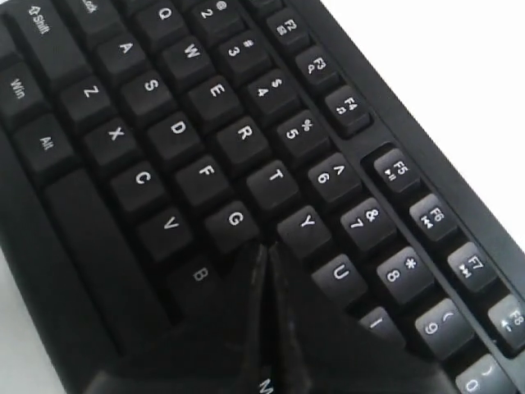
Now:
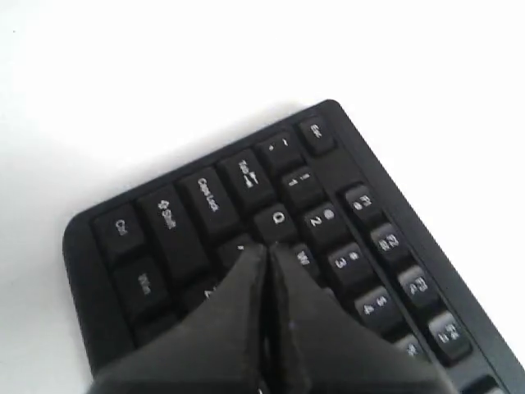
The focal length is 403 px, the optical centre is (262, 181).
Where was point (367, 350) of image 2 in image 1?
on the gripper
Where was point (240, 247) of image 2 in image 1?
[123, 47]
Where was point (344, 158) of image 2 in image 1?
out of view
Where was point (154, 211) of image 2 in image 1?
[25, 19]
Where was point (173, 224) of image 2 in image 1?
[46, 28]
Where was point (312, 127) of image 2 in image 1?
out of view
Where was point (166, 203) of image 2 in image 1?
[38, 9]
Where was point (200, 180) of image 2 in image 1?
out of view
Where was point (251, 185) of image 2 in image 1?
out of view
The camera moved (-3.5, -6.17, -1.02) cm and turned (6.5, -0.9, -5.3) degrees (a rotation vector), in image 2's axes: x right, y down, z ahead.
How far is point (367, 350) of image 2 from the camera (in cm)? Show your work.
Same point in image 1: it moves with the camera, so can't triangulate
Estimated depth ≈ 6.2 cm
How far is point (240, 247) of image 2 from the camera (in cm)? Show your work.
Same point in image 1: (123, 47)
Lens distortion: small
With the camera's turn undone = (123, 47) rotated by (-6.5, 0.9, 5.3) degrees = (145, 85)
Shift in y = 85 - 247 = -162 px
Pixels from centre = 85 - 181 = -96 px
Depth = (focal length * move down - pixels from centre * move ahead) / shift = (403 * (-6.17) - (-96) * (-1.02)) / (-162) = (-2486.51 - 97.92) / (-162) = -2584.43 / (-162) = 16.0 cm
